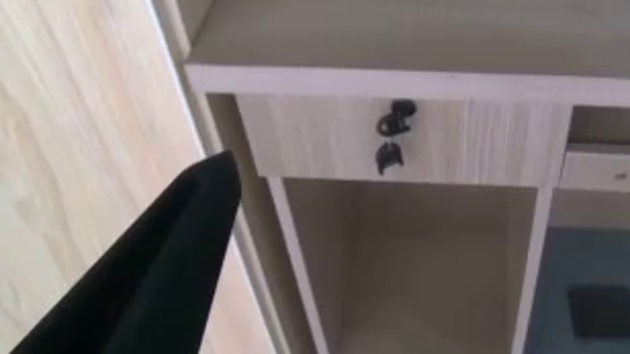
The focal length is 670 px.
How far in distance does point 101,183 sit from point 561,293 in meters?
0.77

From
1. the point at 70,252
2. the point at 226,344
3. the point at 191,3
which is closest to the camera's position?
the point at 191,3

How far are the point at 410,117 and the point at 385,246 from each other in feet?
1.74

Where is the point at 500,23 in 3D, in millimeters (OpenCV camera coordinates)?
(156, -130, 559)

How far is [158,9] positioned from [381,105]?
0.607 ft

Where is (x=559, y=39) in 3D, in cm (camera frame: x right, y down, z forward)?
(20.1, -11.4, 53.7)

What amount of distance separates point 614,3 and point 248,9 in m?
0.32

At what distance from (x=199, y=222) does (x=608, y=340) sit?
1.08m

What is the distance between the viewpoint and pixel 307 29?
578mm

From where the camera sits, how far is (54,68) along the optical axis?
58.5 centimetres

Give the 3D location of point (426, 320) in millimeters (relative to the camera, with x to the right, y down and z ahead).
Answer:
(166, 214, 990)

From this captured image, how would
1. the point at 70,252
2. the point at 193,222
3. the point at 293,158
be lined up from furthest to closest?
the point at 70,252 > the point at 293,158 > the point at 193,222

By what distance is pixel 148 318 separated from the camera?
9.7cm

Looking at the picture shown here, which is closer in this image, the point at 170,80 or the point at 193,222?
the point at 193,222

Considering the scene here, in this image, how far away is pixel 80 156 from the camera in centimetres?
65.6

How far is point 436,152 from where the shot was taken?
601 mm

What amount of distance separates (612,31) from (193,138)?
0.37 meters

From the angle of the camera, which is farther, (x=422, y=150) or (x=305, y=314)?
(x=305, y=314)

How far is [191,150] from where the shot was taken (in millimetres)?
629

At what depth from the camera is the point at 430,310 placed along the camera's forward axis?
1.00 meters

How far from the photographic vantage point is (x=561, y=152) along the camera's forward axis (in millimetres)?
579

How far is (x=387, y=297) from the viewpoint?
1021 mm

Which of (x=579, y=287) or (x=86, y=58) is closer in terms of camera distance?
(x=86, y=58)
